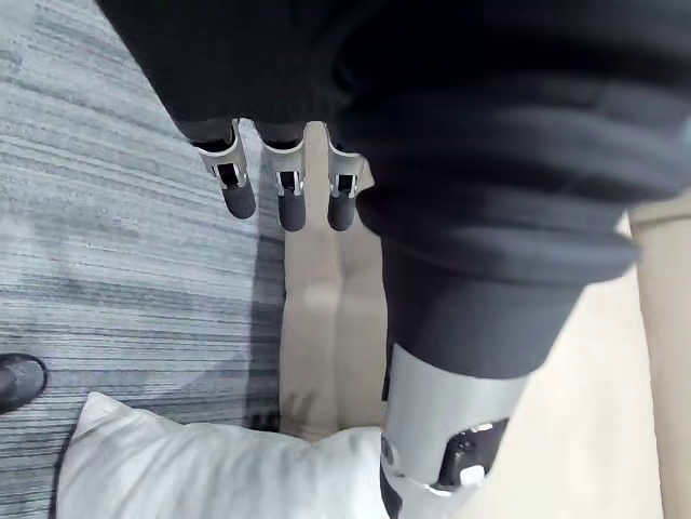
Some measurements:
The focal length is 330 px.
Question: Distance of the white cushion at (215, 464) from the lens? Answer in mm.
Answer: Depth: 301 mm.

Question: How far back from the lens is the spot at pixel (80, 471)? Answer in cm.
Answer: The spot at pixel (80, 471) sits about 34.4 cm away.

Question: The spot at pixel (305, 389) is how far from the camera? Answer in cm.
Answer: Roughly 47.3 cm from the viewpoint.

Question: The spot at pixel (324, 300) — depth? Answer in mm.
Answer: Its depth is about 473 mm.

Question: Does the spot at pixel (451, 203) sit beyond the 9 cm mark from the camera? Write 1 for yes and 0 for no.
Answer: 0

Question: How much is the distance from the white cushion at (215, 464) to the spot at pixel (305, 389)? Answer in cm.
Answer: Roughly 18.1 cm in a straight line.

